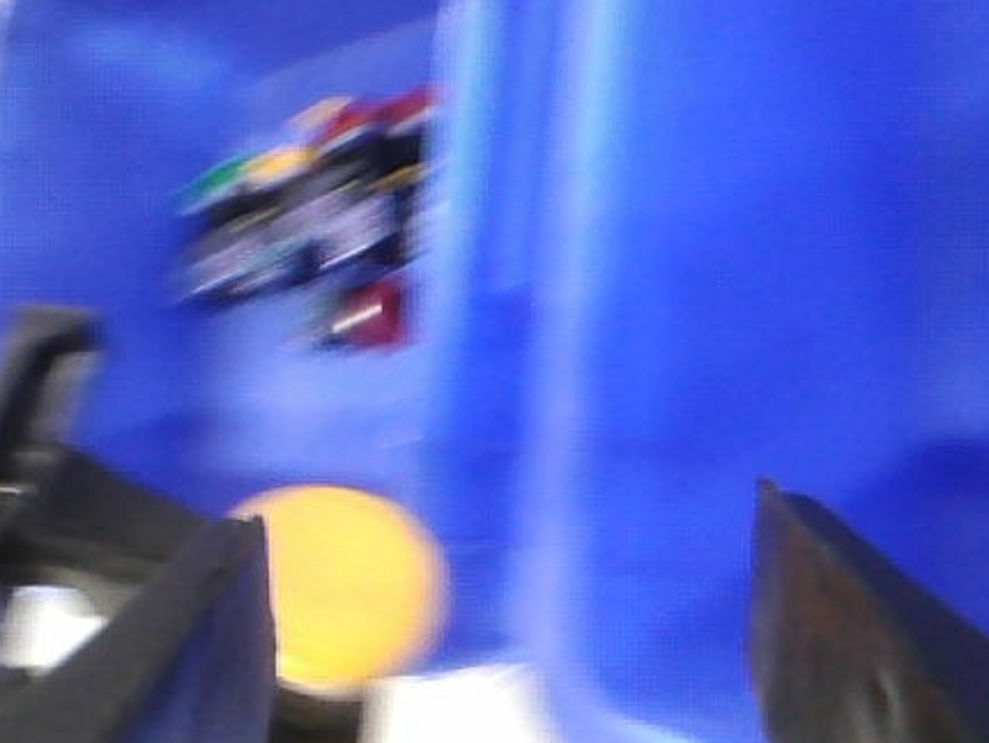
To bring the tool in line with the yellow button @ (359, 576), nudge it left.
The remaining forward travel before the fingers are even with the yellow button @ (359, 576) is 6.3 cm.
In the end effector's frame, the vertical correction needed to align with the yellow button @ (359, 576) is 4.2 cm down.
